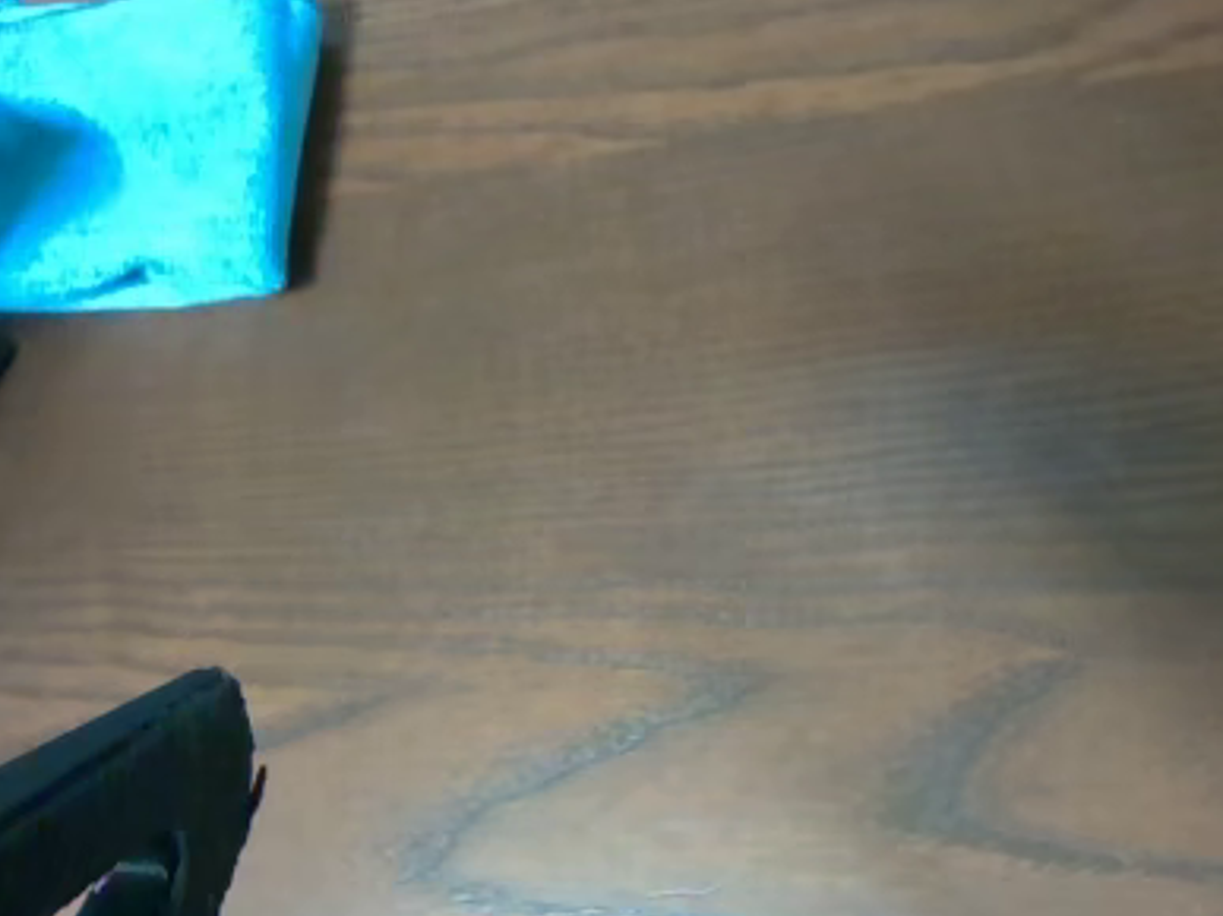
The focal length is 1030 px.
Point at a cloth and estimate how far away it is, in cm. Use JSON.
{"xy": [96, 197], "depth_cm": 36.2}
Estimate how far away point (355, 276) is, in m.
0.36
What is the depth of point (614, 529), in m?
0.30
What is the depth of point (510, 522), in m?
0.31
